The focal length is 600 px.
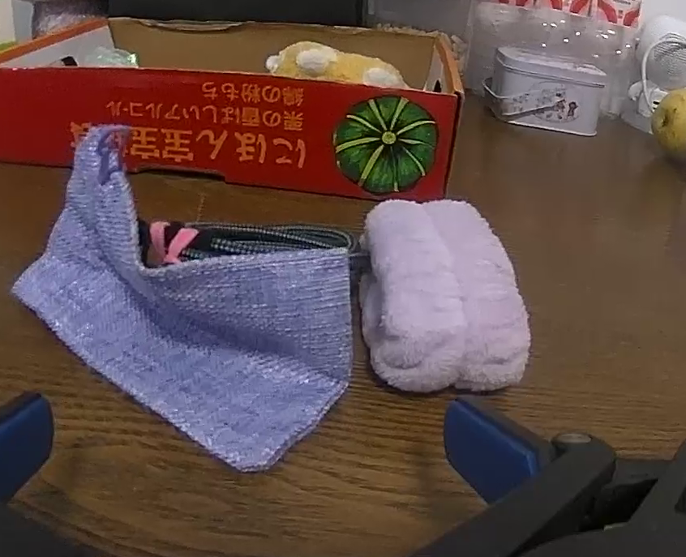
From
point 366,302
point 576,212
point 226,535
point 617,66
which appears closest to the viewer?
point 226,535

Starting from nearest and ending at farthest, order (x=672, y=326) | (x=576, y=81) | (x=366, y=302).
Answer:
(x=366, y=302), (x=672, y=326), (x=576, y=81)

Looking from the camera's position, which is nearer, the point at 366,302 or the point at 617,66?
the point at 366,302

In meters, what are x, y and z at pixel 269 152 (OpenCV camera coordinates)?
(-0.042, -0.073, 0.345)

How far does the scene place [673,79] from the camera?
564mm

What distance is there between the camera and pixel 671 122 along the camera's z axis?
48.6cm

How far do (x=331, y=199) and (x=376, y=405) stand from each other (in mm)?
172

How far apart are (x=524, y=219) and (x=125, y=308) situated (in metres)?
0.241

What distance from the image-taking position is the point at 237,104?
33.0 cm

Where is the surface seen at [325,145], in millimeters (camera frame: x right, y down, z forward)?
(-9, -76, 339)

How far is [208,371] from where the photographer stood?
0.683 ft

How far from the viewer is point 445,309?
19.9cm

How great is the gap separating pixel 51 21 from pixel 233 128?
1.221 ft

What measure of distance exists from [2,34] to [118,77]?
33.4 cm

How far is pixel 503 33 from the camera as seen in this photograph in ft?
1.889

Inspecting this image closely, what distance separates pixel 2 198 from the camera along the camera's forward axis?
0.325 metres

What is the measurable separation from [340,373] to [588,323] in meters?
0.131

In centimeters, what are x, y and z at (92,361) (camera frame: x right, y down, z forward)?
(-9.1, 3.1, 20.7)

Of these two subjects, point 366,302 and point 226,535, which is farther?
point 366,302

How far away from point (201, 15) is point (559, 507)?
569 millimetres

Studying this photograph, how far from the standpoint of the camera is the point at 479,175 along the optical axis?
416 mm

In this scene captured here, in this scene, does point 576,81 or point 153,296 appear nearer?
point 153,296

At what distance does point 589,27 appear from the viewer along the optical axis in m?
0.563
